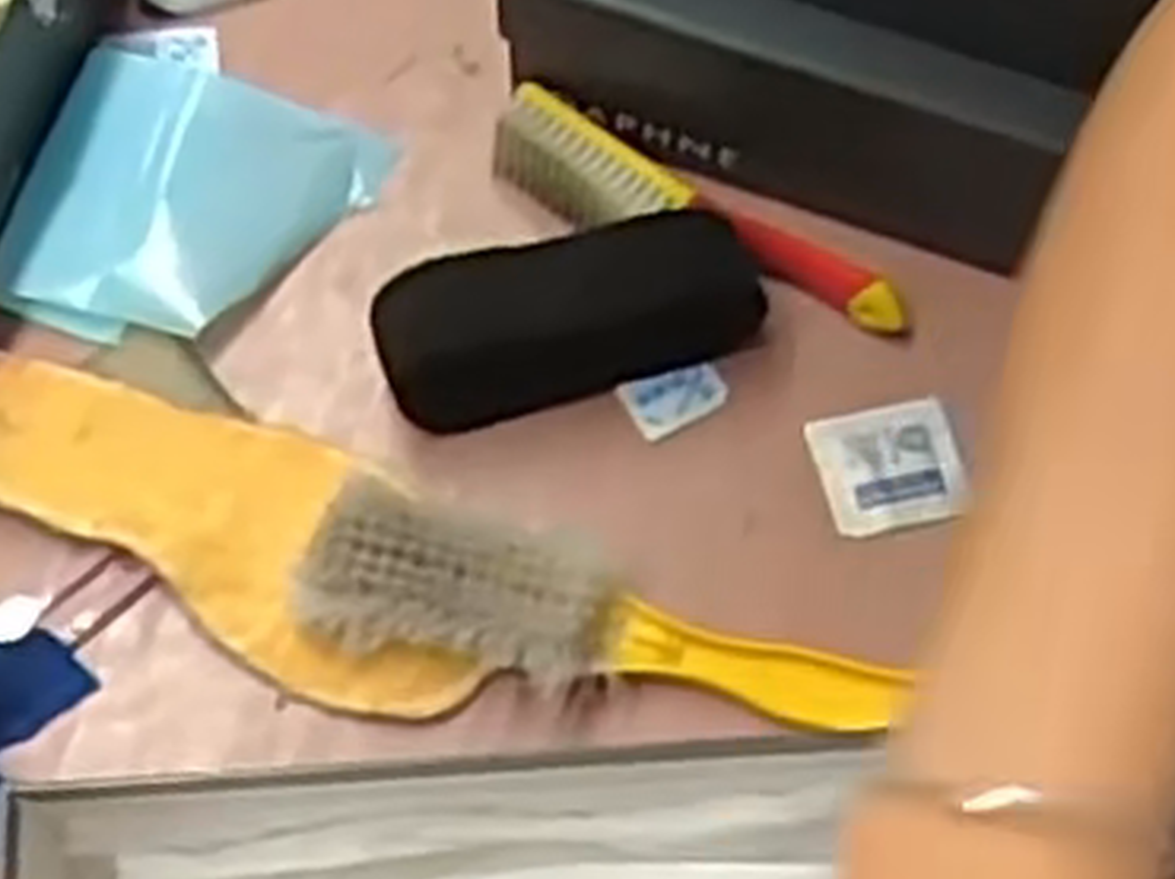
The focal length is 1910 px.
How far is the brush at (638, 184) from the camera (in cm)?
67.7
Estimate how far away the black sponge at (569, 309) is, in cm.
64.9
